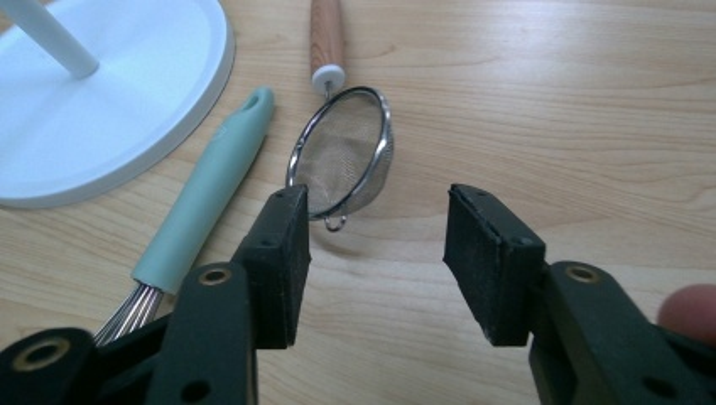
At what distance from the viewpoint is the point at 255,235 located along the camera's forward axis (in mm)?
78

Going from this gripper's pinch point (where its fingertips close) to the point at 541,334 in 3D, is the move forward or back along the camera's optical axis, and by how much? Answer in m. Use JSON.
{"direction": "back", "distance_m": 0.040}

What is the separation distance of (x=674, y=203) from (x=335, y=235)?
0.16 m

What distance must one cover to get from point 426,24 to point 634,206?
165 millimetres

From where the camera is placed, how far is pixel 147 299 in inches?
6.55

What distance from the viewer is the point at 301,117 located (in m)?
0.22

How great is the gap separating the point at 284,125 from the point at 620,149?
18.3cm

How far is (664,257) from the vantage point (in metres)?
0.16

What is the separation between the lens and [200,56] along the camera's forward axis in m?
0.25

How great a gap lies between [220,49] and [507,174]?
0.656 ft

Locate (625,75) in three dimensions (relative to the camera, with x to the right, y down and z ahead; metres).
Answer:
(0.151, -0.071, 0.204)

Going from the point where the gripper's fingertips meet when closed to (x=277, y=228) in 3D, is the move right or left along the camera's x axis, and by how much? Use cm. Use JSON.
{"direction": "left", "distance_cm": 2.6}

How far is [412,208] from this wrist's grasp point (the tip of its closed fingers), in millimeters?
76

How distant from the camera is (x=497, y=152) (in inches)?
7.62

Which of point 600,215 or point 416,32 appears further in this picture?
point 416,32

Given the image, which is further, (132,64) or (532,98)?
(132,64)

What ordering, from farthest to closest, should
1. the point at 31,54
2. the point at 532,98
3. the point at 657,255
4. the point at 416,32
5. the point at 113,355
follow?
the point at 31,54, the point at 416,32, the point at 532,98, the point at 657,255, the point at 113,355

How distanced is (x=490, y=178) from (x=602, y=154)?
0.06 meters

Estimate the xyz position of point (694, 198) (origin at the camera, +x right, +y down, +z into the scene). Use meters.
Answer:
(0.155, -0.002, 0.168)

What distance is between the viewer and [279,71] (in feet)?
0.80

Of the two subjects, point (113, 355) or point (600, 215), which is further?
point (600, 215)

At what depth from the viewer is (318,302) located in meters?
0.17

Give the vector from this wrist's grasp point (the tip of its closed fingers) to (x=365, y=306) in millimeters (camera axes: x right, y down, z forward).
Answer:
(-5, 41, 55)

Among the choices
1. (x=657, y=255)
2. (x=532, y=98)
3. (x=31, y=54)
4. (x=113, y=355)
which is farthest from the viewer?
(x=31, y=54)

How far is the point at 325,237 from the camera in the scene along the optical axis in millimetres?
186

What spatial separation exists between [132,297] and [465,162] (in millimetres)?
174

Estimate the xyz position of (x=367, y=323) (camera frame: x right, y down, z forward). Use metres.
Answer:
(0.005, 0.054, 0.164)
